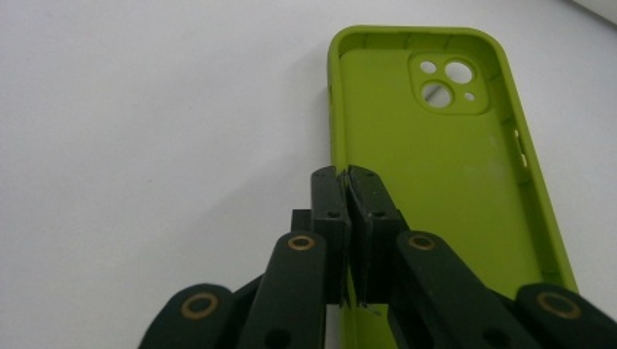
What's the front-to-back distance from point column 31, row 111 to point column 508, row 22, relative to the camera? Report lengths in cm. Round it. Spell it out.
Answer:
three centimetres
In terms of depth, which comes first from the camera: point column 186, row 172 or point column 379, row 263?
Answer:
point column 379, row 263
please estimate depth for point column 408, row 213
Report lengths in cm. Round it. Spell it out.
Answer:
ten centimetres
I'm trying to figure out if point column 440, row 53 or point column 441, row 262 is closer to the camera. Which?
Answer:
point column 441, row 262
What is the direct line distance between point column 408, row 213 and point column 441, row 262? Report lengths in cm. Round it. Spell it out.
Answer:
four centimetres
